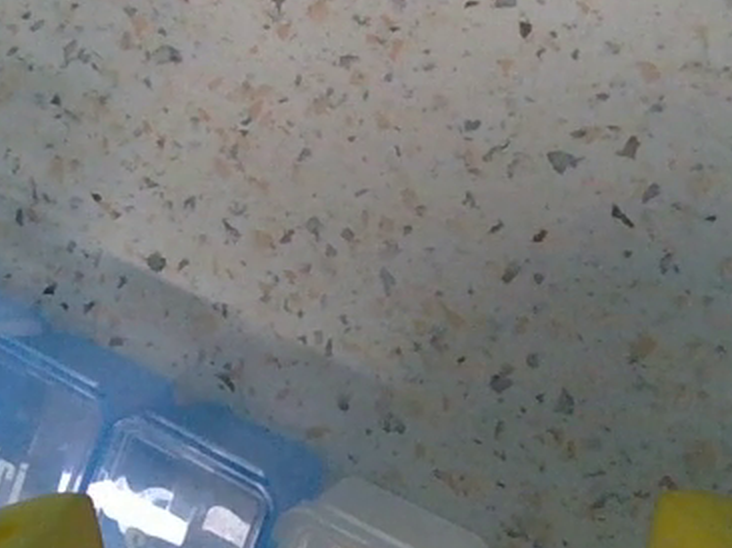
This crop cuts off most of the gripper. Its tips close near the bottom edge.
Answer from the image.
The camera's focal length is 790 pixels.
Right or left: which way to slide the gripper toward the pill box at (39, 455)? left
